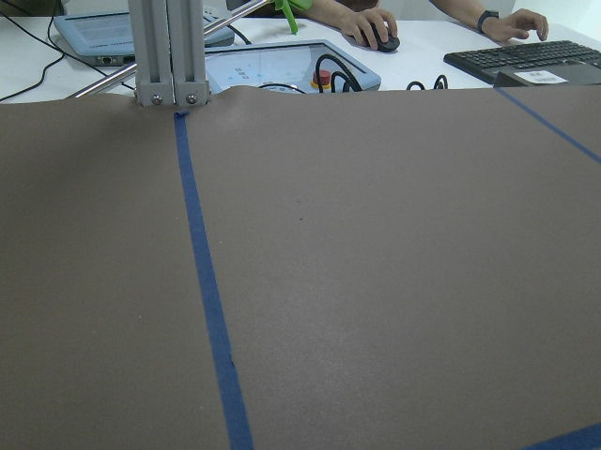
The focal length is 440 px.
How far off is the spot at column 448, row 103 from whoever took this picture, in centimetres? 49.2
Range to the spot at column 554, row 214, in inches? 13.6
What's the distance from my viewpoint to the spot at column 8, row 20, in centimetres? 87.8
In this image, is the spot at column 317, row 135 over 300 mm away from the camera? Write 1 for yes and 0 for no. 1
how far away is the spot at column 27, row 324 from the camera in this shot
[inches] 8.9
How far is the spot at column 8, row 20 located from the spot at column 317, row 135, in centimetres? 83.8
